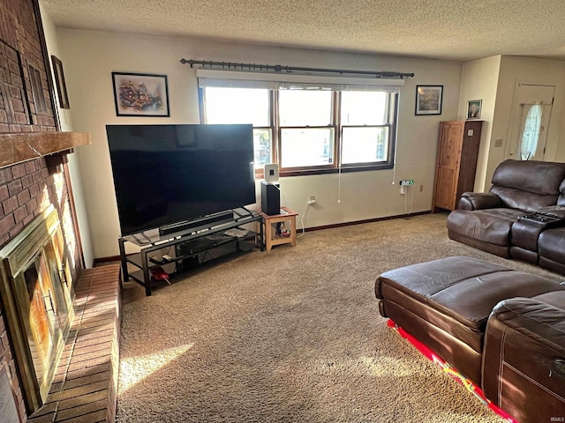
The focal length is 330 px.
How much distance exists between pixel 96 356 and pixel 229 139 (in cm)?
223

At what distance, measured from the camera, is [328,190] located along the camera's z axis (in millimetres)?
4418

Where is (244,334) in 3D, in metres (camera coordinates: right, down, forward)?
(-0.26, 0.83, 2.22)

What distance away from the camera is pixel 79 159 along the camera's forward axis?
10.5 feet

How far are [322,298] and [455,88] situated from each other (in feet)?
13.1

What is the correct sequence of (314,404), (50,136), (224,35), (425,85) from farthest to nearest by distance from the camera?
1. (425,85)
2. (224,35)
3. (314,404)
4. (50,136)

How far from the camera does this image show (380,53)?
4.16 metres

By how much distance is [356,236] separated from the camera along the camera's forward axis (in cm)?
418

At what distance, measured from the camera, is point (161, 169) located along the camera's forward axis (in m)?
2.85

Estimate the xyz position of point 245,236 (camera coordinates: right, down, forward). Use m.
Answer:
(-0.40, 0.27, 3.54)

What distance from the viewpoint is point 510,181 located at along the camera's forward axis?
13.2 ft

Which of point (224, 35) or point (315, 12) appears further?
point (224, 35)

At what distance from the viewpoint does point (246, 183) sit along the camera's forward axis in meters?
3.54

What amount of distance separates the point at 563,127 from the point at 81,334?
6.58 m

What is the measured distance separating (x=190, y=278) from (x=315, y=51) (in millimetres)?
2958

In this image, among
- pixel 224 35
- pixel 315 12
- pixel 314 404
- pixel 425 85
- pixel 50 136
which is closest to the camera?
pixel 50 136

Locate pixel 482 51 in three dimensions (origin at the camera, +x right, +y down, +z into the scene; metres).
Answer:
(2.49, -2.00, 4.09)

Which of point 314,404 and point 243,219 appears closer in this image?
point 314,404

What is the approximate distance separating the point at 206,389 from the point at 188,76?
2.96 meters

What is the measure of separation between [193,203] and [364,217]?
8.62 feet

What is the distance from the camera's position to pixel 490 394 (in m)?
1.51

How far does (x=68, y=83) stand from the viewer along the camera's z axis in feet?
10.0

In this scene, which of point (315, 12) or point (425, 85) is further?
point (425, 85)
